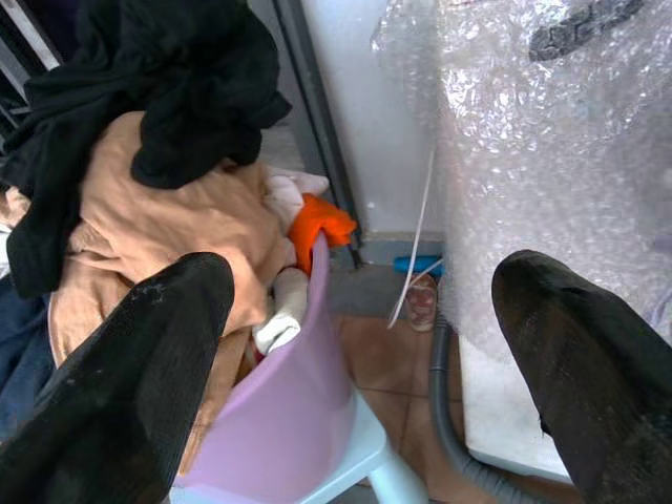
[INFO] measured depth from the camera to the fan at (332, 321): not in the image
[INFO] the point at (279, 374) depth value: 0.351 metres
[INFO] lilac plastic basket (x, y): (299, 389)
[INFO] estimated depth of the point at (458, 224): 0.332 metres
